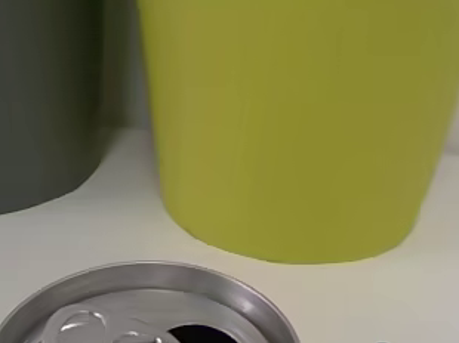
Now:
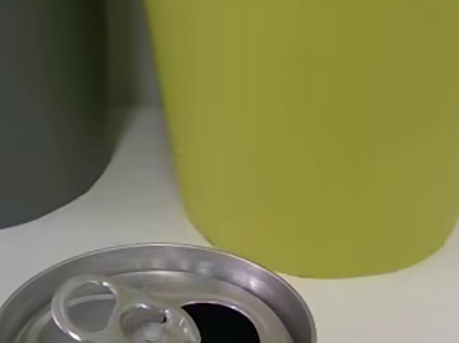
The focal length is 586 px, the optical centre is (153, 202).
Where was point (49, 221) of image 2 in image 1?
[39, 211]
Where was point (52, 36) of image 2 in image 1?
[54, 38]
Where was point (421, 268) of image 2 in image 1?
[380, 258]
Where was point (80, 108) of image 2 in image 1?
[75, 110]
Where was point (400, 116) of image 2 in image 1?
[358, 107]
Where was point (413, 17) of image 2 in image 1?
[367, 15]
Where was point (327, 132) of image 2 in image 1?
[295, 119]
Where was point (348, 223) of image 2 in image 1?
[314, 210]
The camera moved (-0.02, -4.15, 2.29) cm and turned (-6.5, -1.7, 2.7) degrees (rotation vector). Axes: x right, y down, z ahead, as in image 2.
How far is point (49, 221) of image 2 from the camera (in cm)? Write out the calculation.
In image 1: (39, 211)
Lens distortion: small
Without the rotation = (39, 211) rotated by (6.5, 1.7, -2.7) degrees = (56, 149)
Parallax in y = 149 - 221 = -72 px
Pixels from centre = 149 - 202 = -53 px
Depth = (focal length * move down - pixels from centre * move ahead) / parallax = (586 * (-4.15) - (-53) * 2.29) / (-72) = (-2431.9 - (-121.37)) / (-72) = -2310.53 / (-72) = 32.1 cm
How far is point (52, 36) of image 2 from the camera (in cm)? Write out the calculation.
In image 1: (54, 38)
Lens distortion: small
Without the rotation = (54, 38) rotated by (6.5, 1.7, -2.7) degrees = (59, -31)
Parallax in y = -31 - 36 = -67 px
Pixels from centre = -31 - 202 = -233 px
Depth = (focal length * move down - pixels from centre * move ahead) / parallax = (586 * (-4.15) - (-233) * 2.29) / (-67) = (-2431.9 - (-533.57)) / (-67) = -1898.33 / (-67) = 28.3 cm
